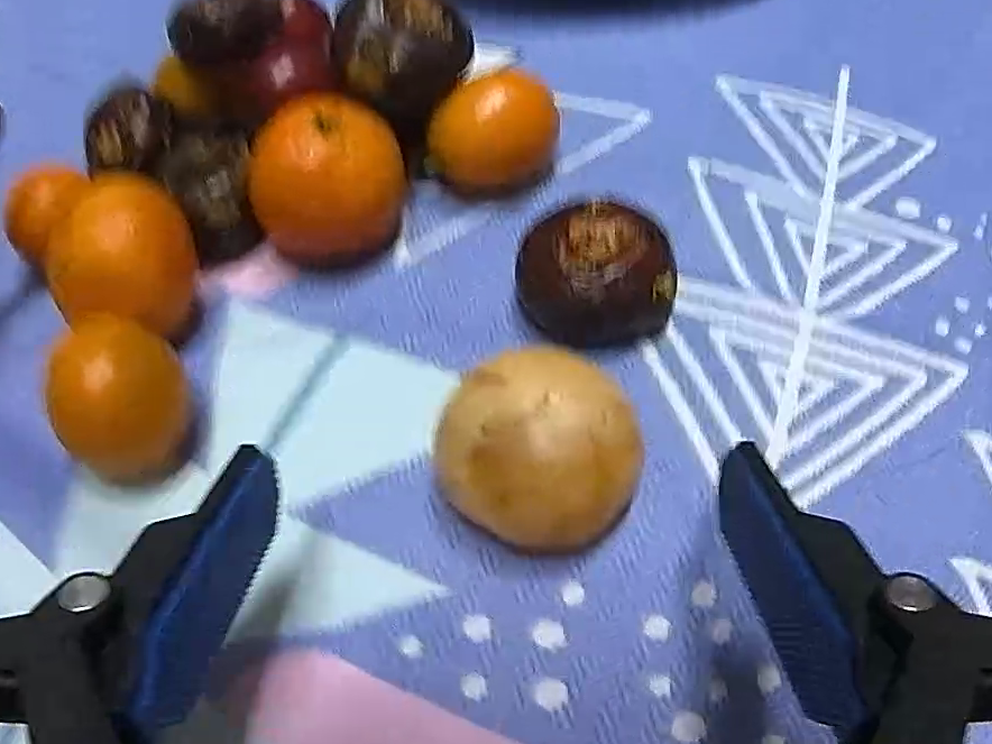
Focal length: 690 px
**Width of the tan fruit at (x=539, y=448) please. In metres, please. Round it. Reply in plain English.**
The physical width of the tan fruit at (x=539, y=448) comes out to 0.04 metres.

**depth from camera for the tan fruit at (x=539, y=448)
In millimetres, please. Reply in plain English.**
The estimated depth of the tan fruit at (x=539, y=448) from the camera is 123 millimetres.

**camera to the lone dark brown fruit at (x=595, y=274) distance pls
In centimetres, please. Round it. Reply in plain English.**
From the viewpoint of this photo, the lone dark brown fruit at (x=595, y=274) is 16 centimetres away.

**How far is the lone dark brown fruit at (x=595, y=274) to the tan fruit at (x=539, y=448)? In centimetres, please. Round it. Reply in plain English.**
The vector from the lone dark brown fruit at (x=595, y=274) to the tan fruit at (x=539, y=448) has a length of 5 centimetres.

